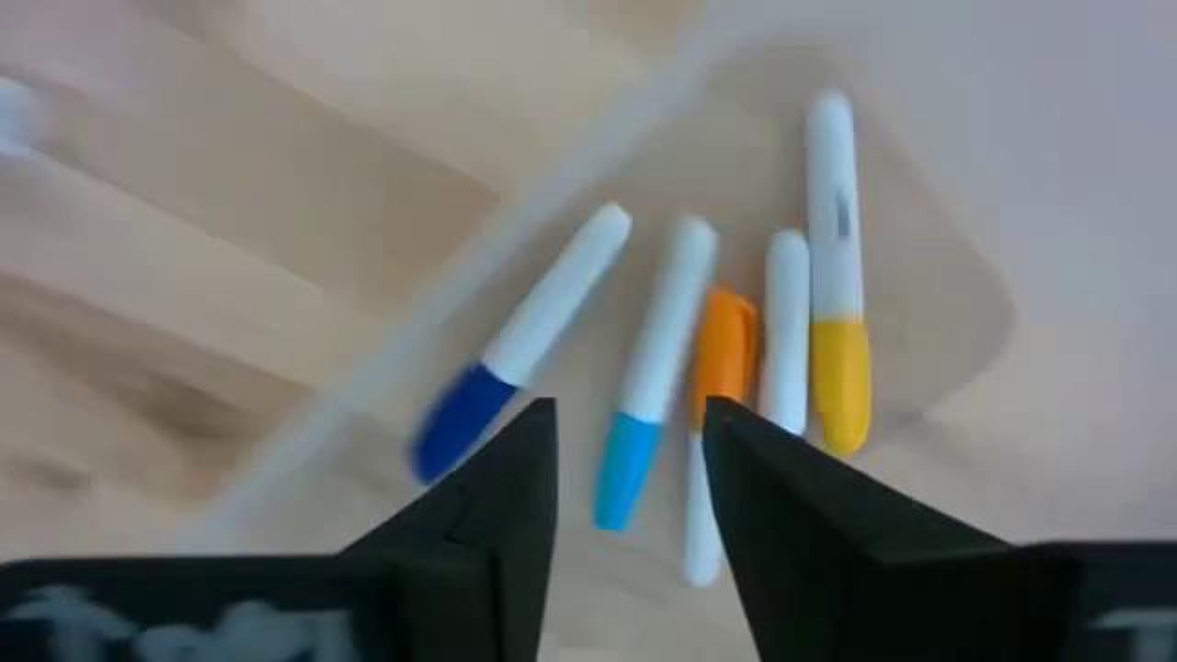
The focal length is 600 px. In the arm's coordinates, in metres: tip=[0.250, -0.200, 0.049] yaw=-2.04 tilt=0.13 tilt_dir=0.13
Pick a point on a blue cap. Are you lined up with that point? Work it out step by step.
Blue cap: pixel (631, 444)
Spot straight below the gripper: (638, 356)
Error right in the picture ≈ -0.002 m
Error up in the picture ≈ -0.023 m
Picture right, in the arm's axes = (cos(yaw), sin(yaw)) = (cos(-2.04), sin(-2.04)) = (-0.452, -0.892)
Picture up, in the arm's axes = (-sin(yaw), cos(yaw)) = (0.892, -0.452)
Move = error right × picture right + error up × picture up = -0.002 × (-0.452, -0.892) + (-0.023) × (0.892, -0.452) = (-0.020, 0.012) m
Target = tip + move = (0.250, -0.200) + (-0.020, 0.012) = (0.230, -0.188) m
Distance to move = √((-0.020)² + 0.012²) = 0.023 m
Lined up (within 0.02 m)? 0.023 ≥ 0.02, so no
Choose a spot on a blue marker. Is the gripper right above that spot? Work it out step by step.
Blue marker: pixel (488, 383)
Spot straight below the gripper: (638, 356)
Error right in the picture ≈ -0.038 m
Error up in the picture ≈ -0.006 m
Picture right, in the arm's axes = (cos(yaw), sin(yaw)) = (cos(-2.04), sin(-2.04)) = (-0.452, -0.892)
Picture up, in the arm's axes = (-sin(yaw), cos(yaw)) = (0.892, -0.452)
Move = error right × picture right + error up × picture up = -0.038 × (-0.452, -0.892) + (-0.006) × (0.892, -0.452) = (0.012, 0.037) m
Target = tip + move = (0.250, -0.200) + (0.012, 0.037) = (0.262, -0.163) m
Distance to move = √(0.012² + 0.037²) = 0.039 m
Lined up (within 0.02 m)? 0.039 ≥ 0.02, so no
